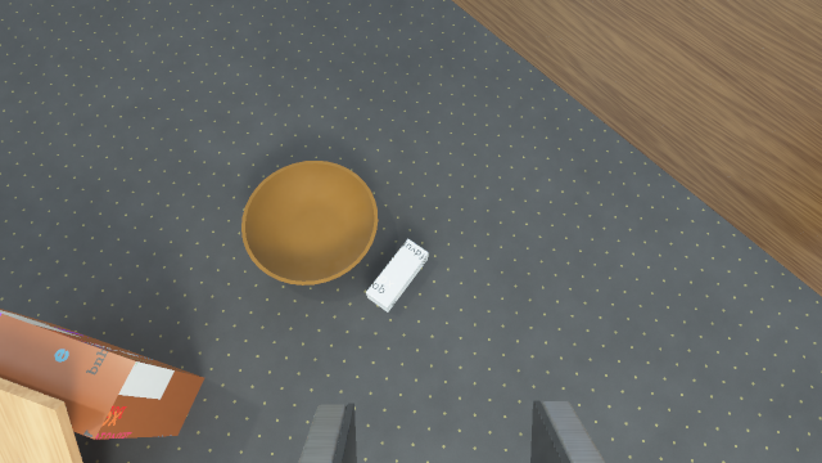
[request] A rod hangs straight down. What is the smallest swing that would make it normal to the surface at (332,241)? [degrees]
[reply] Approx. 0°.
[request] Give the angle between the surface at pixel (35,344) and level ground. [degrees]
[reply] Approx. 0°.
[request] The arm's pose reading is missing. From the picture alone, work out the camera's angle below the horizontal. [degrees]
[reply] Approx. 68°.
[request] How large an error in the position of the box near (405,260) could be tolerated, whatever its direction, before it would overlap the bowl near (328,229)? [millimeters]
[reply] Approx. 20 mm.
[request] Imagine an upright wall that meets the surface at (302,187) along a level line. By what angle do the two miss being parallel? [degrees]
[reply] Approx. 45°.
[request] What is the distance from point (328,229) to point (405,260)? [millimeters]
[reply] Approx. 77 mm.
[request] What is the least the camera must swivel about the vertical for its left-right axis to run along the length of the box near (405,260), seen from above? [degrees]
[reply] Approx. 54°.
